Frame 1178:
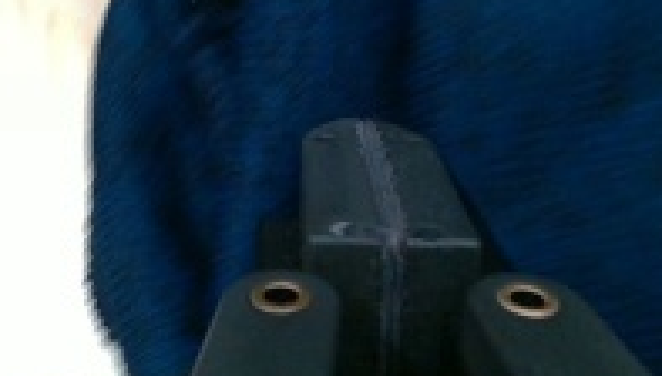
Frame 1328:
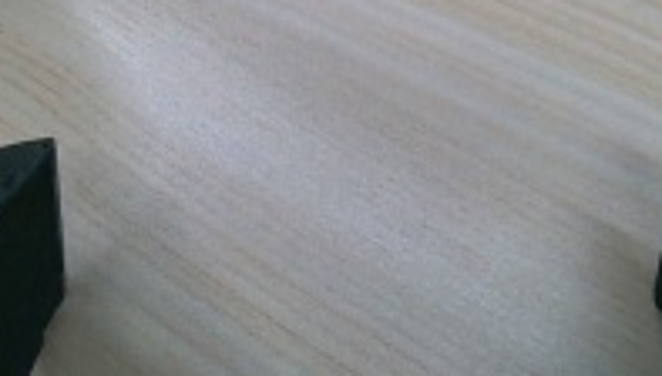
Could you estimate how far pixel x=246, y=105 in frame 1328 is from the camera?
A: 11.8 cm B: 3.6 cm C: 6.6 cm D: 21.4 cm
A
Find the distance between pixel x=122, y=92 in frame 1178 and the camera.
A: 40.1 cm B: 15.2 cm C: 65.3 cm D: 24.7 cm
B
